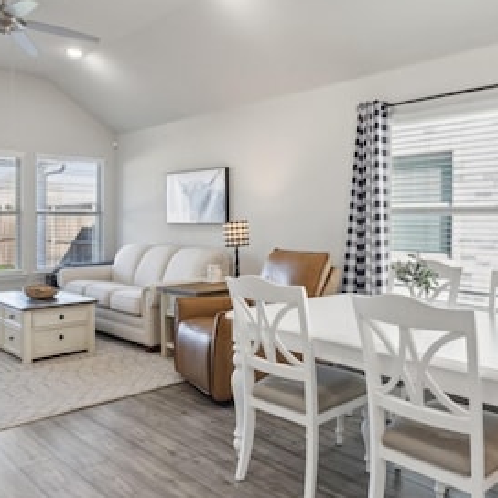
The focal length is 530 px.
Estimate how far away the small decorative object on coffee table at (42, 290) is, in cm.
491.0
